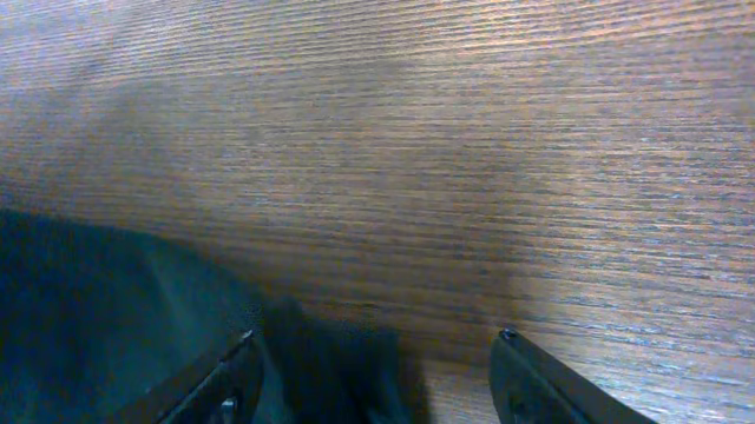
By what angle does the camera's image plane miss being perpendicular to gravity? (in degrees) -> 19
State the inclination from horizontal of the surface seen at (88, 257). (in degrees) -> 2
